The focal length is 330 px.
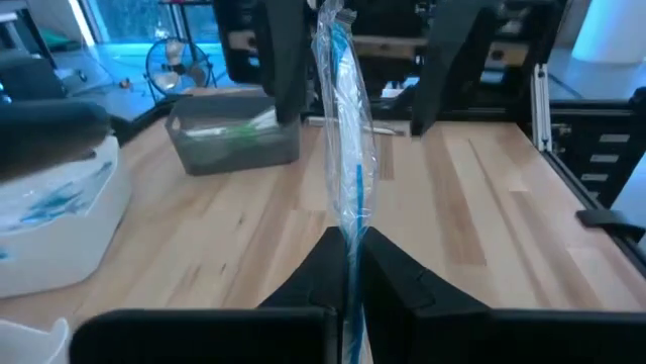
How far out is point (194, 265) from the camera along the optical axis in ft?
1.143

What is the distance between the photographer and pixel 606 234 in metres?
0.363

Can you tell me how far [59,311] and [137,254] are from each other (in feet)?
0.274

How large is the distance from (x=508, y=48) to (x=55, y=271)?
16.62 inches

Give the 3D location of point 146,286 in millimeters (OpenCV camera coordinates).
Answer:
(-179, 102, 326)

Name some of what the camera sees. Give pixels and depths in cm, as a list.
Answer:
- blue toothbrush (348, 172): 10.8 cm

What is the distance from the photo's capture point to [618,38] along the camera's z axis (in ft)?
10.881

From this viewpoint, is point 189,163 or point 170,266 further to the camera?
point 189,163

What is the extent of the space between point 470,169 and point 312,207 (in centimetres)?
24.8

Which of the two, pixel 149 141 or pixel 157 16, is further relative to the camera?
pixel 157 16

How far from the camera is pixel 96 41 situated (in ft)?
14.186

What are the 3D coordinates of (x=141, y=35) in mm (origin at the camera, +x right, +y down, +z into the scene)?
(-2348, -1909, 4148)

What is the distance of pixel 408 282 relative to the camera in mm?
68

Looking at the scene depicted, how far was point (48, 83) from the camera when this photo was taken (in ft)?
10.261

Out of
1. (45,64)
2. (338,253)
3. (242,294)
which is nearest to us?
(338,253)

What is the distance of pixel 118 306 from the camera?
307 millimetres

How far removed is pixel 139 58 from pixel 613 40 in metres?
5.356

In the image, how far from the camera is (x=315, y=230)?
1.272 ft
